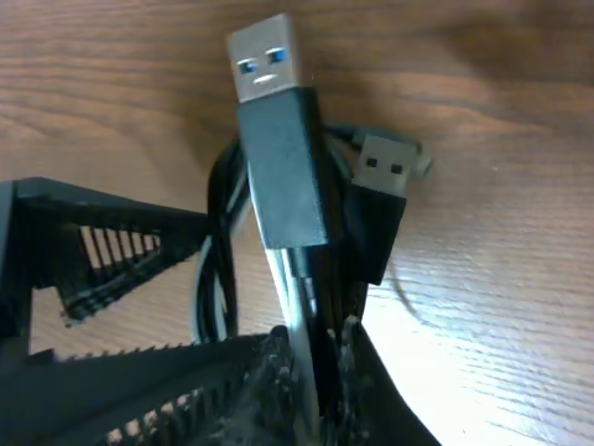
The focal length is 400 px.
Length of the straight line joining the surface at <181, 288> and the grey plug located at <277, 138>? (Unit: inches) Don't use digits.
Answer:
nine inches
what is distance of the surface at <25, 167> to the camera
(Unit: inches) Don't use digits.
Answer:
fourteen inches
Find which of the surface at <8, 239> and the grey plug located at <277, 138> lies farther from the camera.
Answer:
the surface at <8, 239>
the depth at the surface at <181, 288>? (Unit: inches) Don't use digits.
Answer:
twelve inches
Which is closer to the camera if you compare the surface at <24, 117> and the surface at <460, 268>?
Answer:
the surface at <460, 268>
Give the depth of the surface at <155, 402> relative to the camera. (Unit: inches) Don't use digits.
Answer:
four inches
